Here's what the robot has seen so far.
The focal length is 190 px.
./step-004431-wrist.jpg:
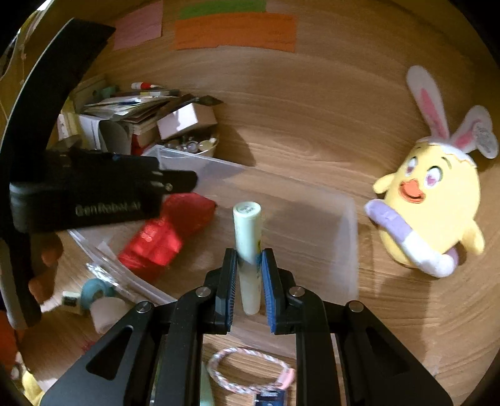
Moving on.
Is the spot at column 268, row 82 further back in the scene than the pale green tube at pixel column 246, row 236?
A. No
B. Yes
B.
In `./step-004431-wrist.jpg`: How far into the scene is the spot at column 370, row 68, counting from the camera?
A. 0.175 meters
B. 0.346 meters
A.
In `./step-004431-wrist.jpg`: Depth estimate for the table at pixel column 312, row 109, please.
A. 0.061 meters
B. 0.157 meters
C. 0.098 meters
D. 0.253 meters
D.
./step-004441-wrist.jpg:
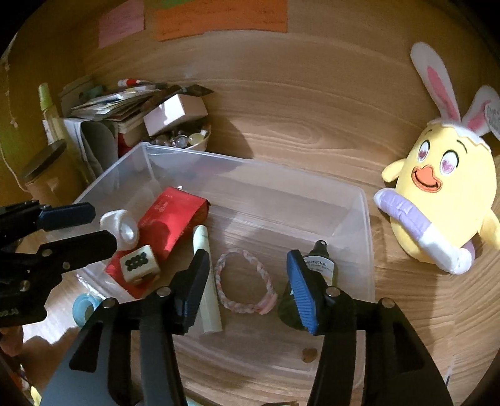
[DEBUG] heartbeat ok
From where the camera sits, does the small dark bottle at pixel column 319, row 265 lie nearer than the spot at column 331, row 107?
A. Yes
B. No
A.
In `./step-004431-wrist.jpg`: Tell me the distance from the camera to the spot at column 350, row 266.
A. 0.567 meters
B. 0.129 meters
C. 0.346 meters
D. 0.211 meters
B.
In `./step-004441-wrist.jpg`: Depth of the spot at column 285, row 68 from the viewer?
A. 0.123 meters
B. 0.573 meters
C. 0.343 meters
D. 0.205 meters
D.
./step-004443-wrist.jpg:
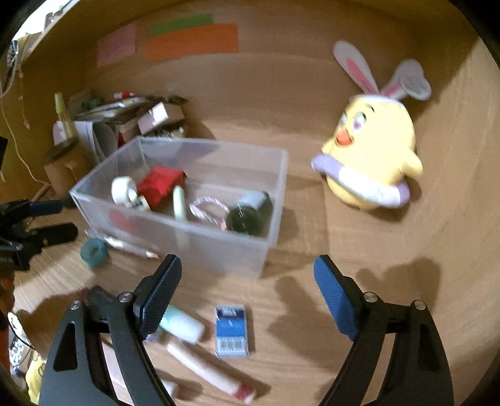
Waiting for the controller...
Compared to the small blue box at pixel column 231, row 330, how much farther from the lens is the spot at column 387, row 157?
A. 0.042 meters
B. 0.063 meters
A.
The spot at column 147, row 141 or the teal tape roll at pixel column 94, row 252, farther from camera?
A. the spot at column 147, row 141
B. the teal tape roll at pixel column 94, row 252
A.
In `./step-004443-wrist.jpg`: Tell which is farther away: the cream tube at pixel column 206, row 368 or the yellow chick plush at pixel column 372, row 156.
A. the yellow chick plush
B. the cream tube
A.
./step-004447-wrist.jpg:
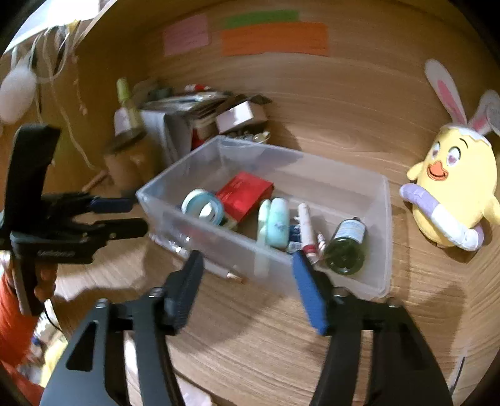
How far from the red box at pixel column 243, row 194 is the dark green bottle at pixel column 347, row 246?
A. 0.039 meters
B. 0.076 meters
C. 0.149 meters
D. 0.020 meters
C.
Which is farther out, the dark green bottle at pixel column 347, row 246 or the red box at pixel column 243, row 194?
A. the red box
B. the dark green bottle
A.
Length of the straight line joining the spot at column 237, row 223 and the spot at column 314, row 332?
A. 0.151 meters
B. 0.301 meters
A.
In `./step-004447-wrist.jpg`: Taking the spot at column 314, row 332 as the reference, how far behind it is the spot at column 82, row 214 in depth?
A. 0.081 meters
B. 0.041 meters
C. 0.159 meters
C.
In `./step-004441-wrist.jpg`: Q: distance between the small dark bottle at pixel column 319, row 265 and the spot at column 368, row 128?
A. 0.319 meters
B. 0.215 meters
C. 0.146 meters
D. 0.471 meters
B.
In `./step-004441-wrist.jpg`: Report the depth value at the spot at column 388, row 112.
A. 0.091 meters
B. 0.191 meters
B.
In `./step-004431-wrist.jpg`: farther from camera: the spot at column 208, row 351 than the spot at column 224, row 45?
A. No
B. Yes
A.
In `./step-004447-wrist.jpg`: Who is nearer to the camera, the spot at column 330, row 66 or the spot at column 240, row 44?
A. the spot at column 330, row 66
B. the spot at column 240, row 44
A.
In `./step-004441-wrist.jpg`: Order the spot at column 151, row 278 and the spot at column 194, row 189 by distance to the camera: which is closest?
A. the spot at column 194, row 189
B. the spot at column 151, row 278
B.
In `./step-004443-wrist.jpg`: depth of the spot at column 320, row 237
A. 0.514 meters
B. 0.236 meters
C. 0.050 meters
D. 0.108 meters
B.
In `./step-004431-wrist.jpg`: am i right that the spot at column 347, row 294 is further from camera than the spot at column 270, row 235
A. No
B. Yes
A.
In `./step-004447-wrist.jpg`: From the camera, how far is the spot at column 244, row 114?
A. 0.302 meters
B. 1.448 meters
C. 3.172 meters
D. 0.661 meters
A.
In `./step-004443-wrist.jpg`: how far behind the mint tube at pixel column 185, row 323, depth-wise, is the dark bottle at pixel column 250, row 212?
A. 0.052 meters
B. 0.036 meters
A.
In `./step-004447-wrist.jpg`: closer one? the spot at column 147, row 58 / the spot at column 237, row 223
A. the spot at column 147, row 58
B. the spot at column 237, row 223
B.
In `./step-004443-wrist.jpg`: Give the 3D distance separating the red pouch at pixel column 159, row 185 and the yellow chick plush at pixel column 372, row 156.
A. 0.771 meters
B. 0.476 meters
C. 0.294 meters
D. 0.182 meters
C.
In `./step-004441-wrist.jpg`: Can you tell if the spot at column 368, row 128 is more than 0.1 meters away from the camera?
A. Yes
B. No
A.
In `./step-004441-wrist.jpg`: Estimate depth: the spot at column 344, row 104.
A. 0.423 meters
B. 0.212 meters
B.
